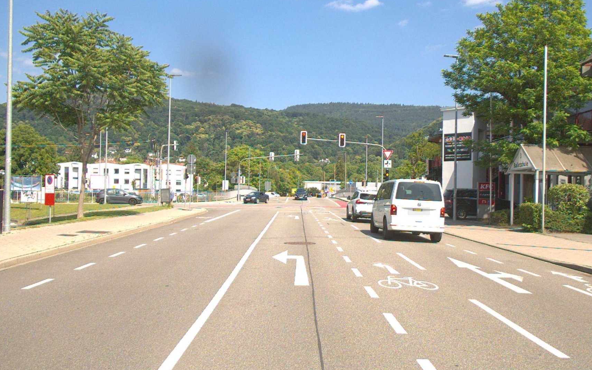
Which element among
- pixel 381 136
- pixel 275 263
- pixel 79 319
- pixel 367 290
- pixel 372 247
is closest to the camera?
pixel 79 319

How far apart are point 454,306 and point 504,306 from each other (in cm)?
73

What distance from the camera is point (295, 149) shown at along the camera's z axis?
69.7 m

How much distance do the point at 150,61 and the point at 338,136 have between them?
73.8 feet

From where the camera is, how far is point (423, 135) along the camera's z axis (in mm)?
58866

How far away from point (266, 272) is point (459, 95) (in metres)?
20.6

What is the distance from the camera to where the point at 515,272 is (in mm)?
11128

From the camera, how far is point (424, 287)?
897 cm

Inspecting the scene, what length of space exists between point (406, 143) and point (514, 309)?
150 feet

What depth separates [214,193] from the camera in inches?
2903

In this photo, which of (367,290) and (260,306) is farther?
(367,290)

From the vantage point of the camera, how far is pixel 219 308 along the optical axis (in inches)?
286

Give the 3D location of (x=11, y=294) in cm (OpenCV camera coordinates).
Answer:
(-397, 145, 791)

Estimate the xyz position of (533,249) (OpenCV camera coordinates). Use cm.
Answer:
(677, 177, 1574)

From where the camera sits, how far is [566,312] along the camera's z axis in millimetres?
7392

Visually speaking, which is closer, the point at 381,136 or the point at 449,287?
the point at 449,287

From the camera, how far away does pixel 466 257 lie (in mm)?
13298

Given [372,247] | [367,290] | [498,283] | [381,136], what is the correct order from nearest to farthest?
[367,290] < [498,283] < [372,247] < [381,136]

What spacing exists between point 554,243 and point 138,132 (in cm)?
1730

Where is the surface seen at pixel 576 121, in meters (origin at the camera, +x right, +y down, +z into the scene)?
(12.95, -2.82, 25.45)

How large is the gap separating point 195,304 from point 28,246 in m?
7.39

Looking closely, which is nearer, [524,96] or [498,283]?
[498,283]

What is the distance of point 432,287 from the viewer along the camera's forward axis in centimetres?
901
